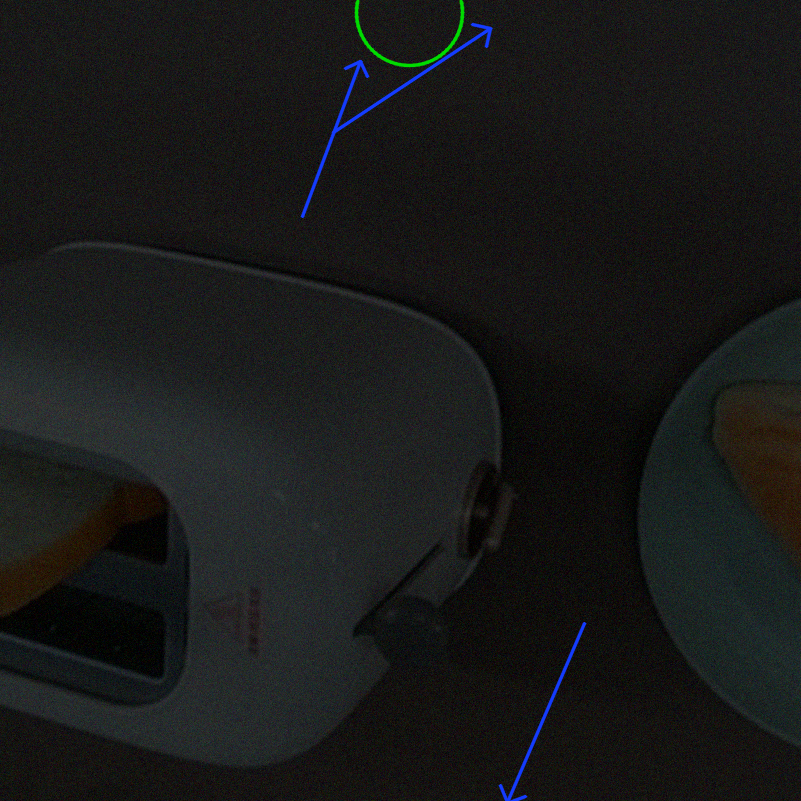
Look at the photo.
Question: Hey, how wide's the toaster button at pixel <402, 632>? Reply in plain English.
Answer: The toaster button at pixel <402, 632> measures 2.3 cm across.

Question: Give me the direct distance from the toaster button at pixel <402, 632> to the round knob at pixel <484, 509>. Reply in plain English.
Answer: The distance of the toaster button at pixel <402, 632> from the round knob at pixel <484, 509> is about 10.1 cm.

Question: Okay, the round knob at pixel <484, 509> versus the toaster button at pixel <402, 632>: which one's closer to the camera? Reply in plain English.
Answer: Looking at the round knob at pixel <484, 509> and the toaster button at pixel <402, 632>, what sits nearer the lens is the toaster button.

